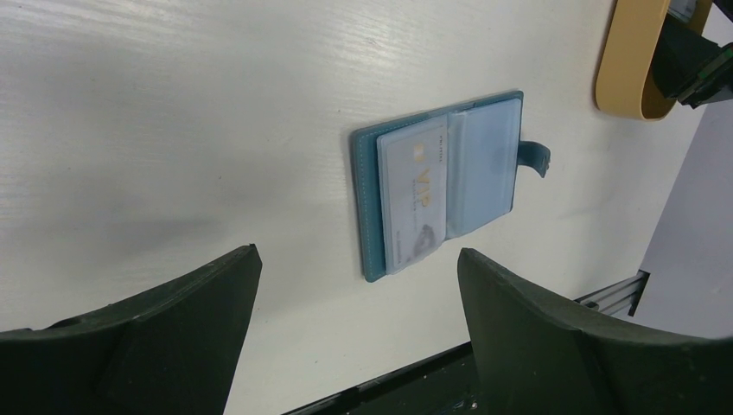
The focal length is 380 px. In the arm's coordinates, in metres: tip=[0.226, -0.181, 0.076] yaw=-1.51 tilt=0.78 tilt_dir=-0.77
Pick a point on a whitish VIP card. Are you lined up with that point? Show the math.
Whitish VIP card: at (413, 147)
Spot straight below the gripper: (285, 200)
Error right in the image ≈ 0.082 m
Error up in the image ≈ 0.021 m
Image right, in the arm's axes = (cos(yaw), sin(yaw)) = (cos(-1.51), sin(-1.51)) = (0.061, -0.998)
Image up, in the arm's axes = (-sin(yaw), cos(yaw)) = (0.998, 0.061)
Move = error right · image right + error up · image up = 0.082 · (0.061, -0.998) + 0.021 · (0.998, 0.061) = (0.026, -0.081) m
Target = tip + move = (0.226, -0.181) + (0.026, -0.081) = (0.252, -0.262) m
Length of the move = √(0.026² + (-0.081)²) = 0.085 m
Lined up (within 0.02 m)? 0.085 ≥ 0.02, so no
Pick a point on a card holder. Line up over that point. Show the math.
Card holder: at (487, 150)
Spot straight below the gripper: (285, 200)
Error right in the image ≈ 0.157 m
Error up in the image ≈ 0.008 m
Image right, in the arm's axes = (cos(yaw), sin(yaw)) = (cos(-1.51), sin(-1.51)) = (0.061, -0.998)
Image up, in the arm's axes = (-sin(yaw), cos(yaw)) = (0.998, 0.061)
Move = error right · image right + error up · image up = 0.157 · (0.061, -0.998) + 0.008 · (0.998, 0.061) = (0.018, -0.156) m
Target = tip + move = (0.226, -0.181) + (0.018, -0.156) = (0.244, -0.337) m
Length of the move = √(0.018² + (-0.156)²) = 0.157 m
Lined up to begin with (within 0.02 m)? 0.157 ≥ 0.02, so no
